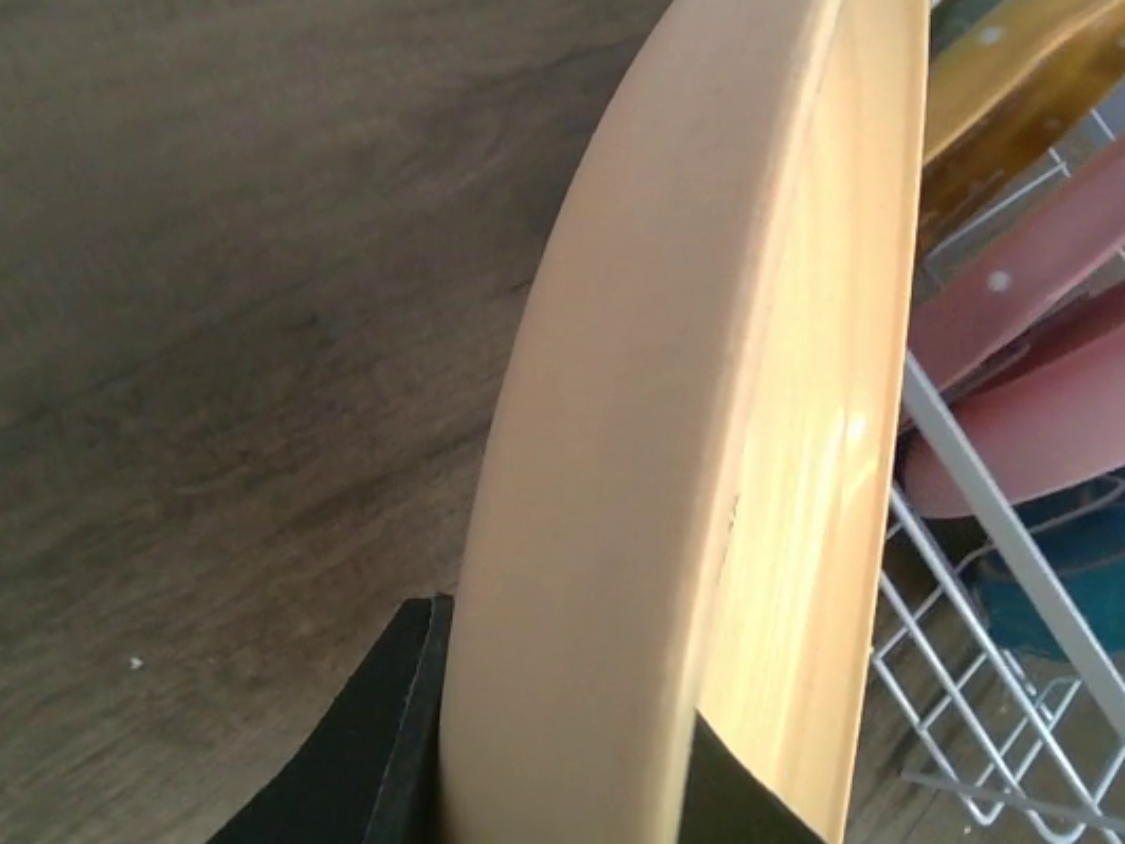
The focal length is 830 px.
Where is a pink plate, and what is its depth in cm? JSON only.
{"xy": [1077, 229], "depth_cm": 24.6}
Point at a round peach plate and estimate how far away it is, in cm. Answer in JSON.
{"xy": [673, 557], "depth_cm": 5.2}
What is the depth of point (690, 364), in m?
0.06
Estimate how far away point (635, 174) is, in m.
0.07
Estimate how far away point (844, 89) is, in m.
0.15
